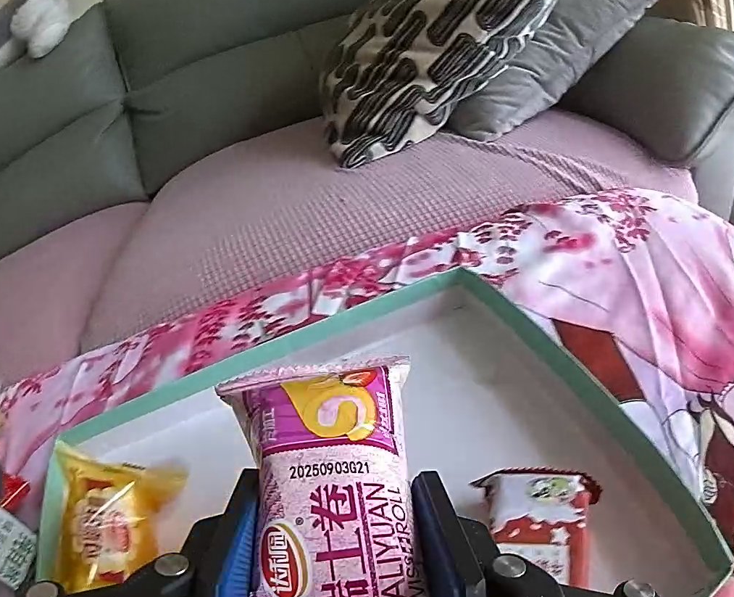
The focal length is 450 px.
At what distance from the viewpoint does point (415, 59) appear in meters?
0.462

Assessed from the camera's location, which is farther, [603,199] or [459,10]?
[459,10]

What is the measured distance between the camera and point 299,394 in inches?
4.60

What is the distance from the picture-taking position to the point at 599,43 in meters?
0.482

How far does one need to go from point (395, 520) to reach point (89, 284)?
634mm

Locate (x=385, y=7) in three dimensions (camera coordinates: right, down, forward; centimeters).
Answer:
(3.0, -38.0, 49.0)

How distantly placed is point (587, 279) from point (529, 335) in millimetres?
98

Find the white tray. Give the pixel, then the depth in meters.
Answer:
(456, 396), 0.235 meters

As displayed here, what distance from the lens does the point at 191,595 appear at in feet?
0.209

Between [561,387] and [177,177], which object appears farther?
[177,177]

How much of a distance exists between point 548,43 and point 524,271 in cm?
38.7

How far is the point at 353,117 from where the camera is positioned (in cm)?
50.2

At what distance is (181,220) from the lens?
54.4 centimetres

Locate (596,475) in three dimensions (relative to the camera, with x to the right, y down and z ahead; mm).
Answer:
(108, 77, 175)

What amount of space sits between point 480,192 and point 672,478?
33.5 cm

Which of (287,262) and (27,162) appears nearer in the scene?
(287,262)

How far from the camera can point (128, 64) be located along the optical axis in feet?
2.735

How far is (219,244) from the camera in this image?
1.484ft

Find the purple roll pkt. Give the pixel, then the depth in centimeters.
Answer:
(332, 505), 9.1 centimeters
